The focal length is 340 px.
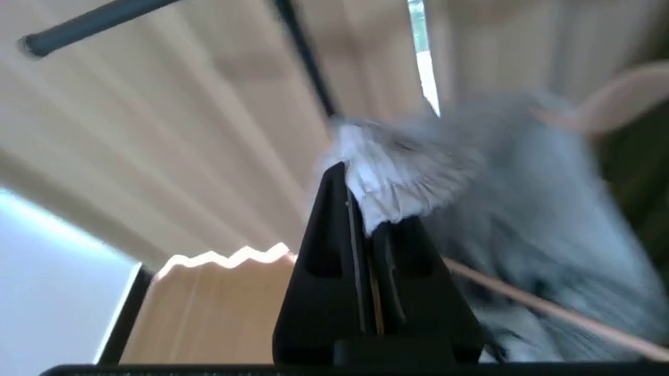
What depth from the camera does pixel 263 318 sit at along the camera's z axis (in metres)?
1.33

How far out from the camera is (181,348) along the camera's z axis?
141.0 centimetres

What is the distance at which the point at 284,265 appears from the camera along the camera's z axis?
1.39 m

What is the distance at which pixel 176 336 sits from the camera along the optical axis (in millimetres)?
1439

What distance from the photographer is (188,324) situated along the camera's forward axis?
1445 millimetres

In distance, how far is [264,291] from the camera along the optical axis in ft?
4.51

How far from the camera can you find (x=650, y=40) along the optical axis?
0.54 meters

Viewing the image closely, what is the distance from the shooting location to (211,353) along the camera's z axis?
135.4 cm
